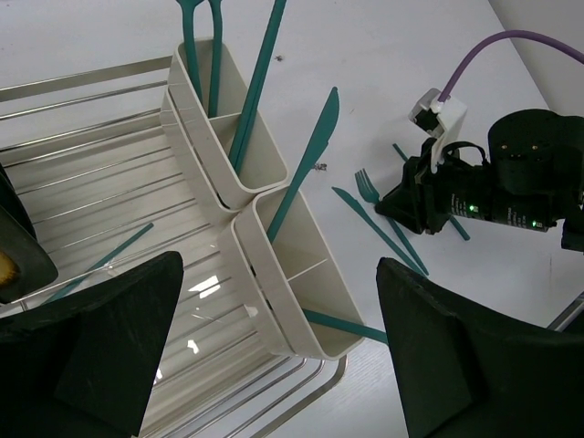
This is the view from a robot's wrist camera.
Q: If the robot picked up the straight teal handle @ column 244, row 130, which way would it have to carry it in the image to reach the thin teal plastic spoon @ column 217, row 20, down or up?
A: Up.
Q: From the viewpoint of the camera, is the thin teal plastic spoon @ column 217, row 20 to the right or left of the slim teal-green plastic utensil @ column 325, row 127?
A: Left.
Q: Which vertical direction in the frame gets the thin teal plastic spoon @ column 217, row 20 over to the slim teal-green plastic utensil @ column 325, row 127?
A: Down.
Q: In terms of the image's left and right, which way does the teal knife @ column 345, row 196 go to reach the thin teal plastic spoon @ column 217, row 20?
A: Left.
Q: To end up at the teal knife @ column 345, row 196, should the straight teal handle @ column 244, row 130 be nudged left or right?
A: Right.
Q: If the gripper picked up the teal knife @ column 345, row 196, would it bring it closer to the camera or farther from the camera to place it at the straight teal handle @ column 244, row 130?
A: Closer.
